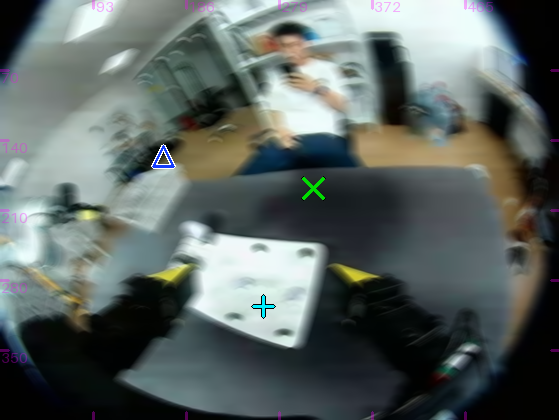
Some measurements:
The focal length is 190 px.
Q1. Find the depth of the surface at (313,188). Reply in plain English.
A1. 36.2 centimetres from the camera.

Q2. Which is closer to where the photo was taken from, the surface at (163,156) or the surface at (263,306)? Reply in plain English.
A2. It's the surface at (263,306).

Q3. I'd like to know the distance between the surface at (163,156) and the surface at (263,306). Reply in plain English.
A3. 458.3 centimetres or so.

